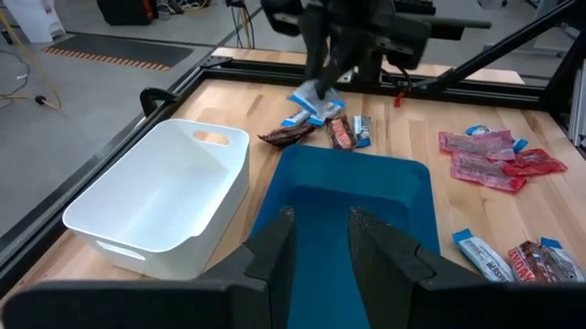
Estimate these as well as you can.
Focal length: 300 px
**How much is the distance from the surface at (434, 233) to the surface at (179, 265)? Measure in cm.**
26 cm

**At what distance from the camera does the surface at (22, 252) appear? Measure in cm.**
33 cm

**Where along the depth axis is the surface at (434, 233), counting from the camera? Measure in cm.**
30 cm

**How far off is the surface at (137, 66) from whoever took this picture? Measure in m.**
2.75 m

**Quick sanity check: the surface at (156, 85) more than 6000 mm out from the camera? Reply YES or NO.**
NO

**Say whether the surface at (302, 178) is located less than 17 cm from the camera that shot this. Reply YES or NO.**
NO

